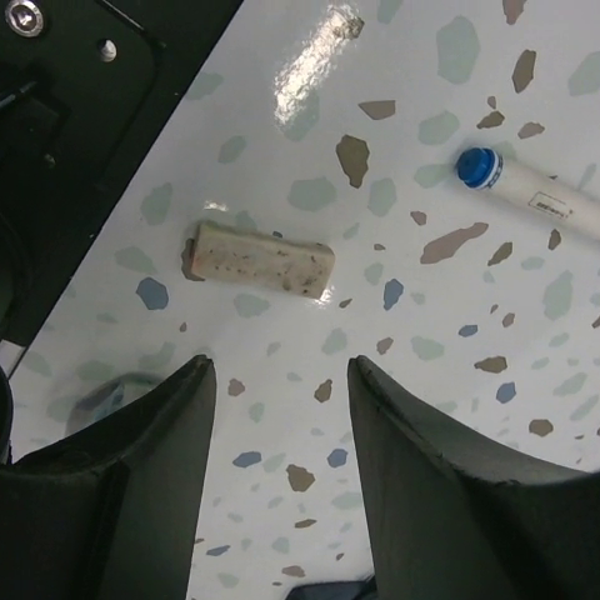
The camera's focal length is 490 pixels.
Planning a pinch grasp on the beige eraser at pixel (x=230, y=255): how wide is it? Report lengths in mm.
19 millimeters.
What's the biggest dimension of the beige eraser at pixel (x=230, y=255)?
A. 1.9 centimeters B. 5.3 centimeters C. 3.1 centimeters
B
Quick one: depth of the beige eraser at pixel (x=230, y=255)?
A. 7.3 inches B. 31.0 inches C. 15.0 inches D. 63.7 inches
A
